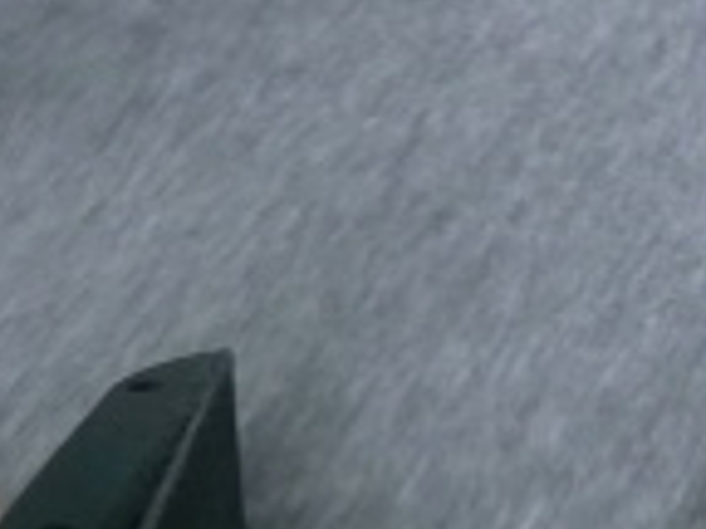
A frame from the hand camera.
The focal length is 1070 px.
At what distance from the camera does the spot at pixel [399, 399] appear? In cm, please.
10.0 cm
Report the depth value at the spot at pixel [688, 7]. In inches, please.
5.1 in
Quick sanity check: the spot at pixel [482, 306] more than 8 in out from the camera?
no
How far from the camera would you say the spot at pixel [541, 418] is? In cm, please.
9.7 cm
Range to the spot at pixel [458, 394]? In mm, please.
99 mm
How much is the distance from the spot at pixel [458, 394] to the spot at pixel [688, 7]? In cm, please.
6.3 cm
